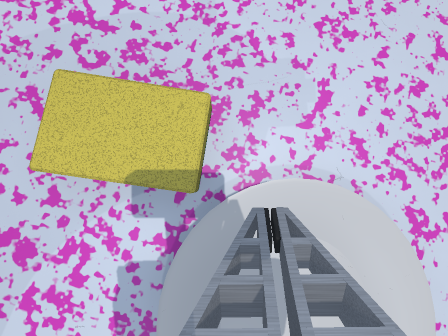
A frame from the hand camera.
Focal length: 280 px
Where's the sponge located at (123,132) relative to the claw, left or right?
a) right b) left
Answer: b)
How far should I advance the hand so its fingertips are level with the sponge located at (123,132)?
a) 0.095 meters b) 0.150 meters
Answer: a)
